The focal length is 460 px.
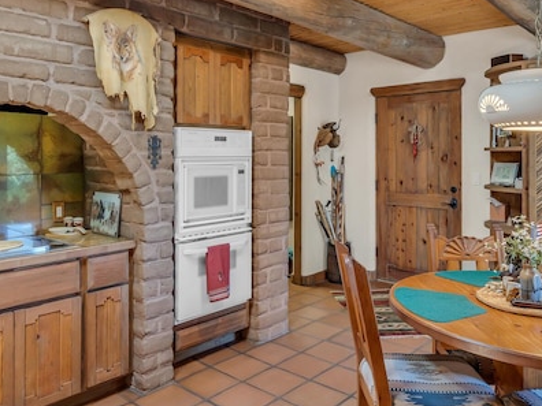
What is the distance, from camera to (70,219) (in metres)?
2.99

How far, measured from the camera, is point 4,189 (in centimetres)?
275

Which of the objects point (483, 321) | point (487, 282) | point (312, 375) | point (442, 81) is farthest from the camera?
point (442, 81)

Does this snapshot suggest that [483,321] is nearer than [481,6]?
Yes

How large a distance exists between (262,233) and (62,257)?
57.0 inches

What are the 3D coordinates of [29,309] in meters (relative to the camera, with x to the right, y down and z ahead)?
(-1.22, 0.53, 2.31)

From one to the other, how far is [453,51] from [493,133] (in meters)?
0.95

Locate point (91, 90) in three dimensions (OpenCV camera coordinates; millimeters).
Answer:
(-958, -599, 2369)

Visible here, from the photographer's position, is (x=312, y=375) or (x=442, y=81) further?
(x=442, y=81)

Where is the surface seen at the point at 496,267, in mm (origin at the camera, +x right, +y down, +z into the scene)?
(1406, 396, 2923)

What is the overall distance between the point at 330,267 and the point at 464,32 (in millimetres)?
2793

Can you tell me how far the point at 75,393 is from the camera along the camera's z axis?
8.32ft

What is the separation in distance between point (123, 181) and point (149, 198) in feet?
0.60

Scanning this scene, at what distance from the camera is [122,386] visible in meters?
2.83

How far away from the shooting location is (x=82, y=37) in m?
2.31

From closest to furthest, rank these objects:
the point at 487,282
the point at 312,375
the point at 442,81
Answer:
the point at 487,282 < the point at 312,375 < the point at 442,81

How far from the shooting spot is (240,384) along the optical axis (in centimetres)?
289

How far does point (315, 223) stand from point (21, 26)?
3.63m

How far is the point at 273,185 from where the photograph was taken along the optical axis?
3.45 meters

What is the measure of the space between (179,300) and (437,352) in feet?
5.06

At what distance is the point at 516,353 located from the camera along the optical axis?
5.03 feet

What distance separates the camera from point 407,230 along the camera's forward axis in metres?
4.94

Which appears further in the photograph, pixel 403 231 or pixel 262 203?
pixel 403 231
